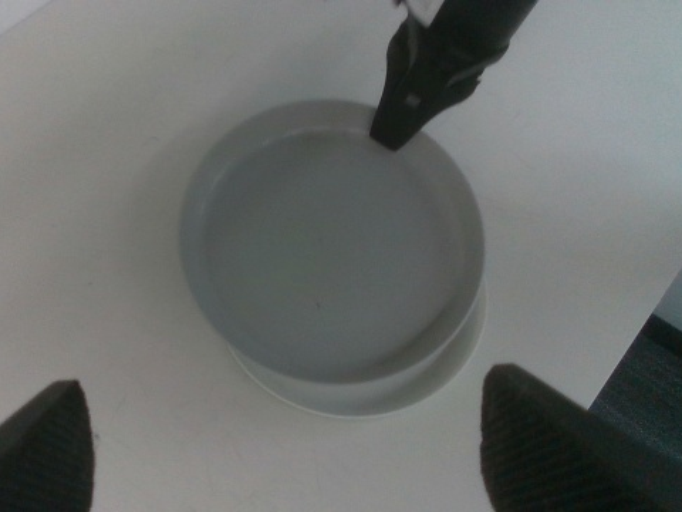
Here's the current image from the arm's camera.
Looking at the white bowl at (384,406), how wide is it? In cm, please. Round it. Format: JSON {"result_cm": 22}
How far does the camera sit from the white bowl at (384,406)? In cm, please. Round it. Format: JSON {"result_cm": 42}
